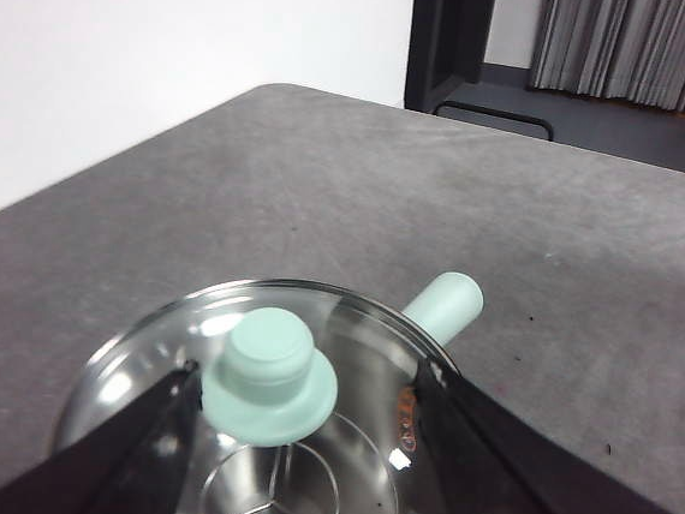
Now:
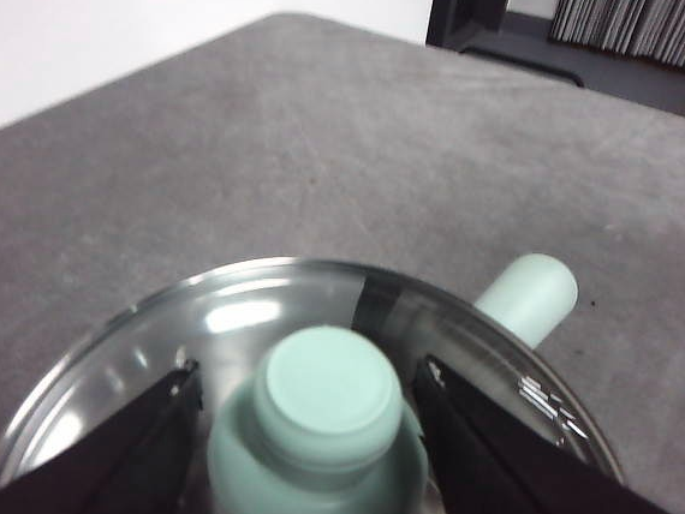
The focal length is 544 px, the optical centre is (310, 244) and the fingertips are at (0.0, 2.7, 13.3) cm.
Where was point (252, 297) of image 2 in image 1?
[235, 310]
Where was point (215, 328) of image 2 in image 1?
[208, 333]
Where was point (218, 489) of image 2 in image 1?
[210, 413]
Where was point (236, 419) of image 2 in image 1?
[217, 372]
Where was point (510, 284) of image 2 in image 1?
[428, 295]
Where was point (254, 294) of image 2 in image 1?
[235, 306]
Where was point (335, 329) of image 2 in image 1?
[275, 308]
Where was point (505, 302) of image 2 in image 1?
[423, 308]
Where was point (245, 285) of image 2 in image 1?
[229, 300]
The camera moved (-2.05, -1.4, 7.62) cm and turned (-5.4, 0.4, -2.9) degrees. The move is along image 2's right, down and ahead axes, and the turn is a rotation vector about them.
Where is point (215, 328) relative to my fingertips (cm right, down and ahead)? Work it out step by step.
Same point in image 1: (208, 333)
Lens distortion: small
Without the rotation = (208, 333) rotated by (5.4, -0.4, 2.9) degrees = (202, 276)
Disparity in y = 276 − 328 = -52 px
Pixels from centre = 276 − 244 = 32 px
Depth = (focal length × move down − pixels from centre × move ahead) / disparity = (544 × (-1.4) − 32 × 7.62) / (-52) = (-761.6 − 243.84) / (-52) = -1005.44 / (-52) = 19.3 cm
Right of the camera = (x − centre x) × depth / focal length = (215 − 310) × 19.3 / 544 = -3.4 cm
Down from the camera = (y − centre y) × depth / focal length = (328 − 244) × 19.3 / 544 = 3.0 cm
From the fingertips = (right, down, depth) − fingertips = (-3.4, 3.0, 19.3) − (0.0, 2.7, 13.3) = (-3.4, 0.3, 6.0) cm
Would closing now pinch that exact spot? no
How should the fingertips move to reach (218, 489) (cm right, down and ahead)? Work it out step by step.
Same point in image 1: (210, 413)
Lens distortion: small
Without the rotation = (210, 413) rotated by (5.4, -0.4, 2.9) degrees = (202, 353)
Disparity in y = 353 − 489 = -136 px
Pixels from centre = 353 − 244 = 109 px
Depth = (focal length × move down − pixels from centre × move ahead) / disparity = (544 × (-1.4) − 109 × 7.62) / (-136) = (-761.6 − 830.58) / (-136) = -1592.18 / (-136) = 11.7 cm
Right of the camera = (x − centre x) × depth / focal length = (218 − 310) × 11.7 / 544 = -2.0 cm
Down from the camera = (y − centre y) × depth / focal length = (489 − 244) × 11.7 / 544 = 5.3 cm
From the fingertips = (right, down, depth) − fingertips = (-2.0, 5.3, 11.7) − (0.0, 2.7, 13.3) = (-2.0, 2.6, -1.6) cm
Would closing now pinch that exact spot? no
